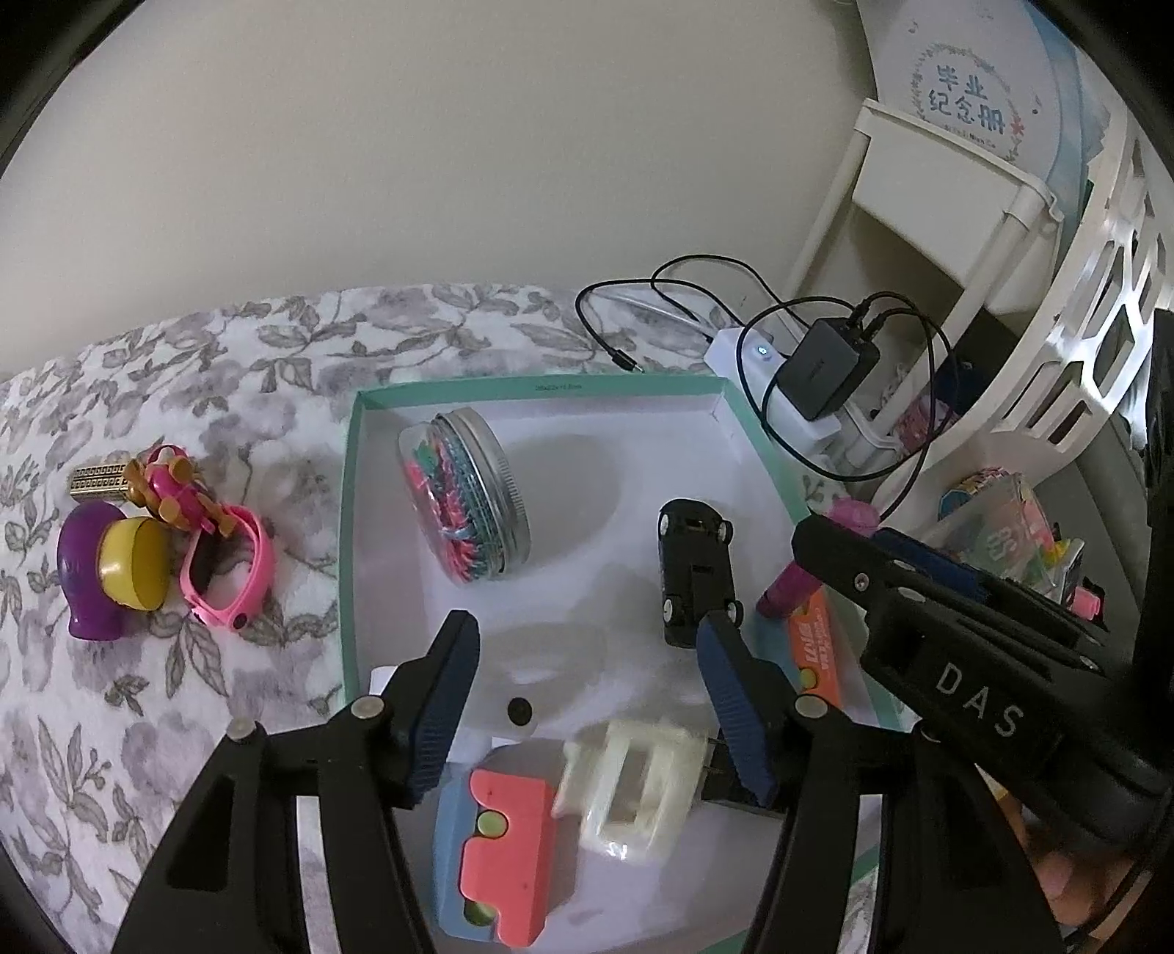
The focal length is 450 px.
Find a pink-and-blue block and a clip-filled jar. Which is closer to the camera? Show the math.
Pink-and-blue block: at (507, 837), depth ~ 12.3 cm
Clip-filled jar: at (470, 500), depth ~ 15.4 cm
Depths: 12.3 < 15.4
Closer to the camera: pink-and-blue block
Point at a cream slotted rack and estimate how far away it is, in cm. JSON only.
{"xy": [632, 793], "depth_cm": 14.1}
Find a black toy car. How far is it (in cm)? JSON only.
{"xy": [694, 573], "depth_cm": 19.2}
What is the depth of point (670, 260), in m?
0.40
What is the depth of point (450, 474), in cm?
15.4
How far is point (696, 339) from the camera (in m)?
0.36
